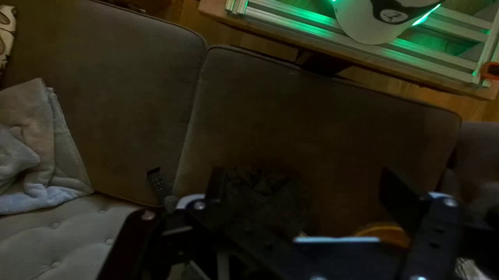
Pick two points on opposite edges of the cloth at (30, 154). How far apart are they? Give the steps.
Actual span ≈ 37.0 cm
Endpoints: (8, 88), (48, 207)
Span in the image = √((48 - 8)² + (207 - 88)²) = 126 px
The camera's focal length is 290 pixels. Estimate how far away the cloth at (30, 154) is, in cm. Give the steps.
Depth = focal length × actual span / span in the image = 290 × 37.0 / 126 = 85.2 cm
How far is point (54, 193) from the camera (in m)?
0.860
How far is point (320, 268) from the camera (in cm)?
7.5
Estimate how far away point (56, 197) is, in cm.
85.5
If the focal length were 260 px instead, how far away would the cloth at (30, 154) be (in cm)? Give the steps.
Depth = focal length × actual span / span in the image = 260 × 37.0 / 126 = 76.3 cm
